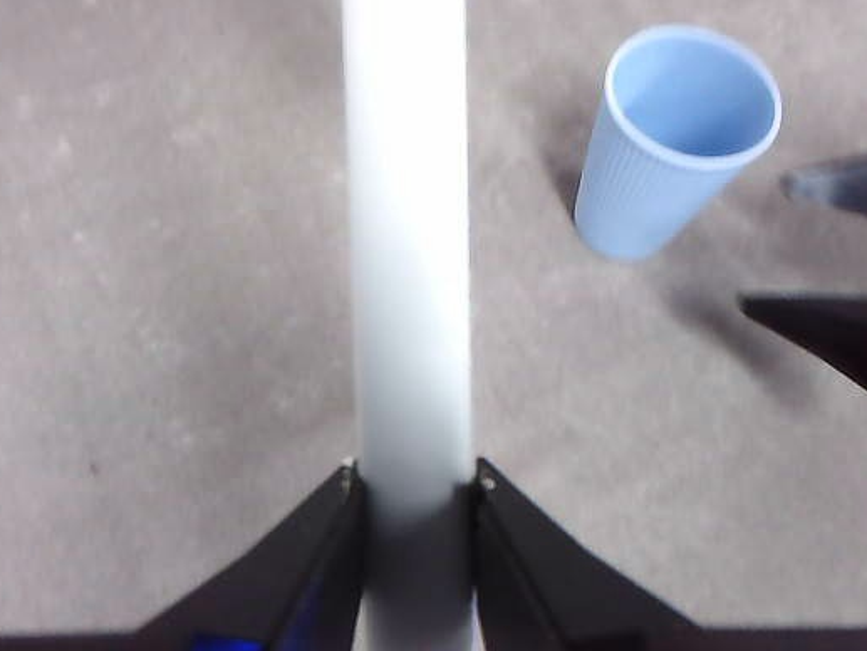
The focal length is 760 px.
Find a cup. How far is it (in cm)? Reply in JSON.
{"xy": [690, 111], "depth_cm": 40.6}
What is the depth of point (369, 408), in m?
0.12
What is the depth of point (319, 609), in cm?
9.7
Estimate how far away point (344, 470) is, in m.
0.12
